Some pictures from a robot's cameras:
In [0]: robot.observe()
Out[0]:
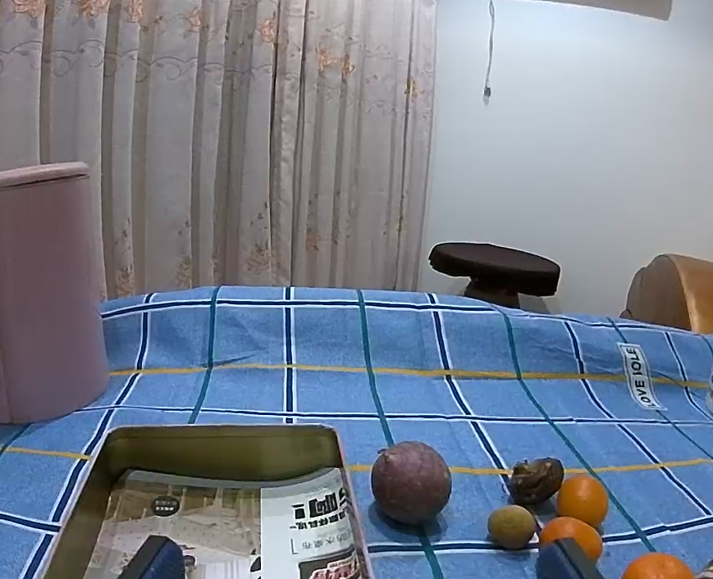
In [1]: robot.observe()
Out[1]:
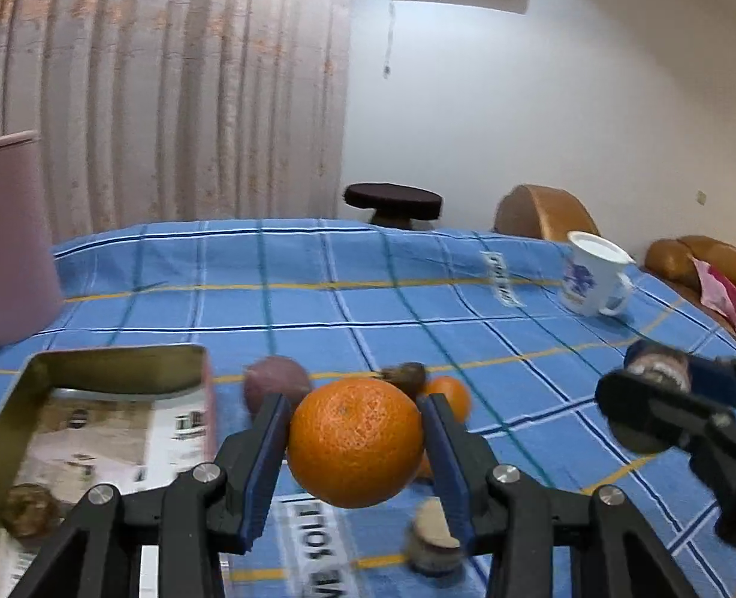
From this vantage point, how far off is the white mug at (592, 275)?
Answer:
43 cm
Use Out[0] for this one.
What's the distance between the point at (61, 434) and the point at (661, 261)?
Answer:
188 cm
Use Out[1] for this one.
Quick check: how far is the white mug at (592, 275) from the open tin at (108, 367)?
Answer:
54 cm
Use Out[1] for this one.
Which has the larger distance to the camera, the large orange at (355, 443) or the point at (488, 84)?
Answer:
The point at (488, 84)
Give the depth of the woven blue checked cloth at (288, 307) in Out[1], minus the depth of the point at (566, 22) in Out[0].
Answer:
-193 cm
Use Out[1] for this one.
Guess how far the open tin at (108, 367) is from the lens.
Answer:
22 cm
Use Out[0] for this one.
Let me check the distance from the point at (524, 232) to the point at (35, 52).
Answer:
244 cm
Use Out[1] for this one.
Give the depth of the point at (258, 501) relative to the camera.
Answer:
7 cm
